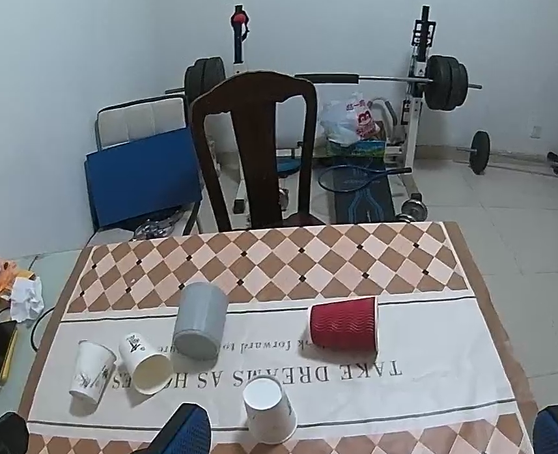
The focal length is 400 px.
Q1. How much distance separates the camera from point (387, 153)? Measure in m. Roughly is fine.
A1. 2.13 m

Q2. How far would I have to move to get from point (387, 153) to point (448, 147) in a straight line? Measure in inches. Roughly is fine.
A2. 23 in

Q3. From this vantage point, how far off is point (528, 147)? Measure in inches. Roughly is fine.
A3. 92 in

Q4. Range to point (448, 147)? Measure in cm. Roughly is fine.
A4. 241 cm

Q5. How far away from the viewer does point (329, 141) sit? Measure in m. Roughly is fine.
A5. 2.03 m

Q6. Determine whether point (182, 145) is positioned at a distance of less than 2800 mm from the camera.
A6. yes

